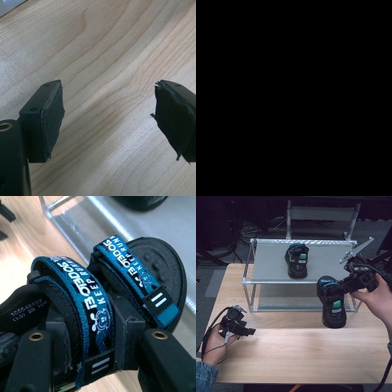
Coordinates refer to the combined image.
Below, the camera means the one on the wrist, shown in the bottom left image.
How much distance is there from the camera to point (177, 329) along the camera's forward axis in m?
0.359

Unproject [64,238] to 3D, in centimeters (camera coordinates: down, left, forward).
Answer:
(-13.0, 7.7, 40.5)

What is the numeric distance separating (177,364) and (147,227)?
411mm

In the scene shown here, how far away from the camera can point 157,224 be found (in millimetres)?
423

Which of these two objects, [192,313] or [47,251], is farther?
[47,251]

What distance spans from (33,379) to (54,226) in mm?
419

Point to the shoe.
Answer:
[91,294]

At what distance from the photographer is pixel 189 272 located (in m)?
0.393

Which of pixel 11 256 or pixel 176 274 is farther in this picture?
pixel 11 256

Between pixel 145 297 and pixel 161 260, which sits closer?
pixel 145 297

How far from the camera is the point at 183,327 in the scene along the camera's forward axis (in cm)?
36.1

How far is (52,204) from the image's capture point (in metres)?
0.426

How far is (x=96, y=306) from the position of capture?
2.95 inches

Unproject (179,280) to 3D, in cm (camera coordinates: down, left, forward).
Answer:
(-0.8, -4.7, 11.1)

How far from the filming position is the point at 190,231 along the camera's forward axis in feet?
1.381

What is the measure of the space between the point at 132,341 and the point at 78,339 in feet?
0.071

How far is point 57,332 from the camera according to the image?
69 millimetres

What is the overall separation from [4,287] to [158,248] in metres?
0.348
